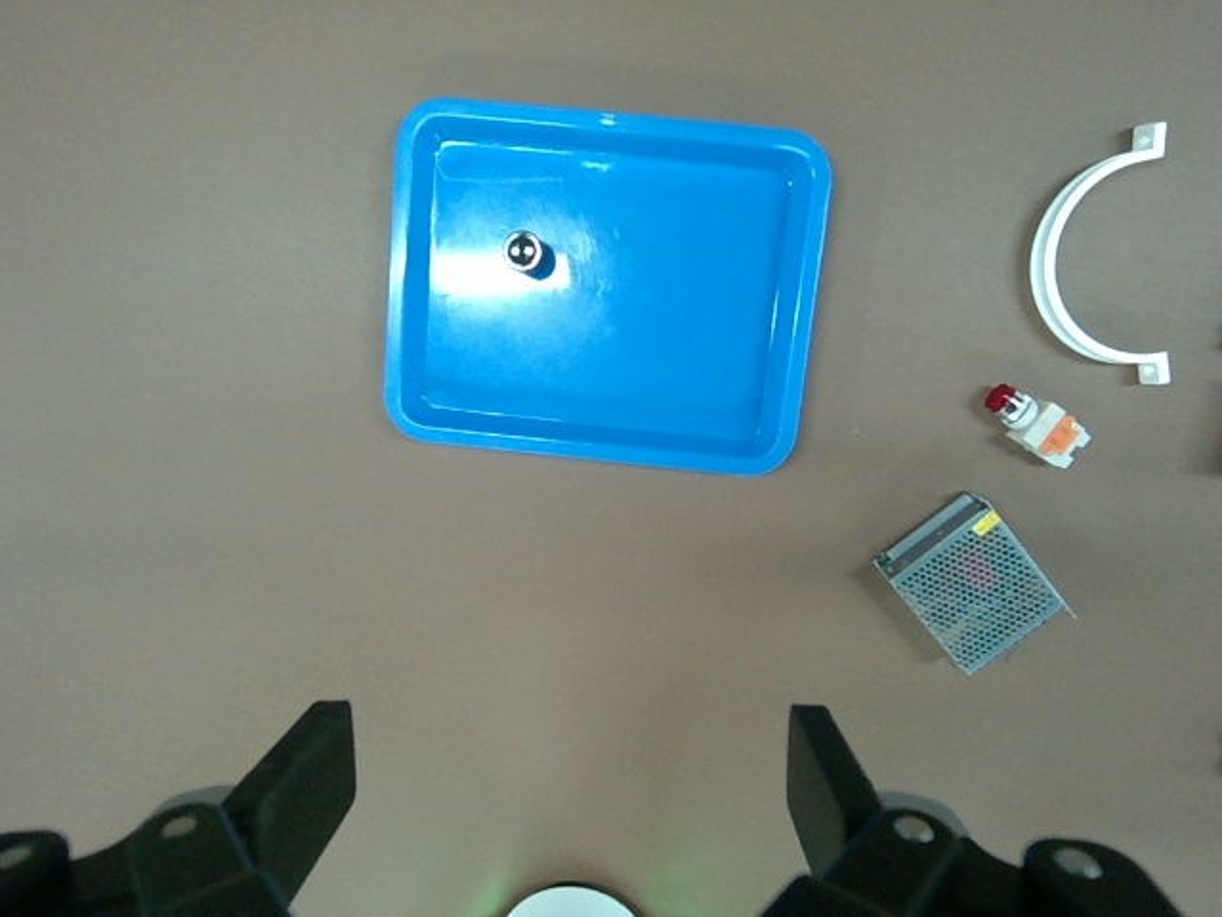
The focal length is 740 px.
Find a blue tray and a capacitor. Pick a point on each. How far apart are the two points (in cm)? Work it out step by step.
Blue tray: pixel (671, 285), depth ≈ 60.3 cm
Capacitor: pixel (522, 251), depth ≈ 55.3 cm
Gap across the image ≈ 11.6 cm
Depth gap = 60.3 − 55.3 = 5.0 cm
Straight-line distance = √(gap across the image² + depth gap²) = √(11.6² + 5.0²) = 12.6 cm
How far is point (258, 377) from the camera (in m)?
0.627
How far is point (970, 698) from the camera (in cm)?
65.7
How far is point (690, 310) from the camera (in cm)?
60.6
